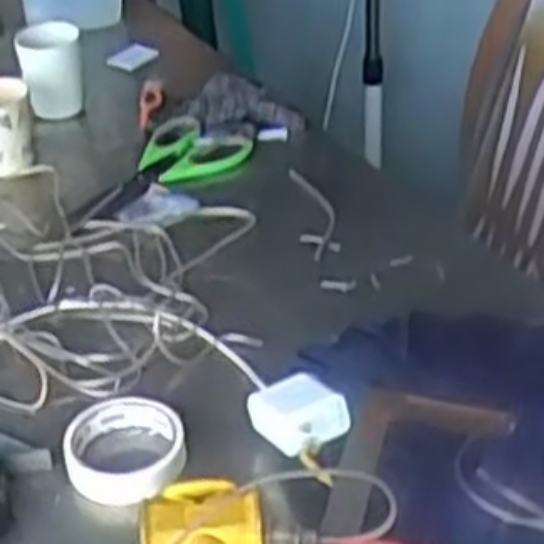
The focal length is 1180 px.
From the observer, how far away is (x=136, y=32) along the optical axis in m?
1.760

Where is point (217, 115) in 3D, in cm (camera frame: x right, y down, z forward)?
(-6.5, -18.5, 141.7)

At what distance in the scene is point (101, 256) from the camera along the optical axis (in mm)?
1153

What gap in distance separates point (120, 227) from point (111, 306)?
15.9 cm

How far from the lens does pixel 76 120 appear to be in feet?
4.855

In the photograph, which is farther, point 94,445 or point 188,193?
point 188,193

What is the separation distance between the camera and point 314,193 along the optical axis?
1251mm

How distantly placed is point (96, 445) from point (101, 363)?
3.09 inches

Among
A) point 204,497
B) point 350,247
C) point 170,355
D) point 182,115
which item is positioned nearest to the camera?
point 204,497

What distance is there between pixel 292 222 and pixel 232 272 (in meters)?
0.117

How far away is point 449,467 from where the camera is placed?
0.824 m

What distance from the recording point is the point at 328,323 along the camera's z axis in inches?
42.04

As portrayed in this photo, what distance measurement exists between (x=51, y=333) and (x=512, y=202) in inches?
42.70

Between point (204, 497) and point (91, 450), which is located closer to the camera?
point (204, 497)

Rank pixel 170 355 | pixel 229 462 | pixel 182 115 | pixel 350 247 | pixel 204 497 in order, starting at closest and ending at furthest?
pixel 204 497 < pixel 229 462 < pixel 170 355 < pixel 350 247 < pixel 182 115

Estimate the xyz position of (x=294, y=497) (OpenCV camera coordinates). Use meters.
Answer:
(0.016, 0.154, 0.802)

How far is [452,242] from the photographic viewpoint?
120.7cm

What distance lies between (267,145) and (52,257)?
31.0 centimetres

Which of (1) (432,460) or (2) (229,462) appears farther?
(2) (229,462)

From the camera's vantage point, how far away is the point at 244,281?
1098 millimetres

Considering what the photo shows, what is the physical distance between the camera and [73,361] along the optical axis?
998mm

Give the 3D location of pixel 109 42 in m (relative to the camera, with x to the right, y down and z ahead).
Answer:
(-0.241, -0.340, 1.772)

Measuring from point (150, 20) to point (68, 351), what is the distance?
2.758 feet
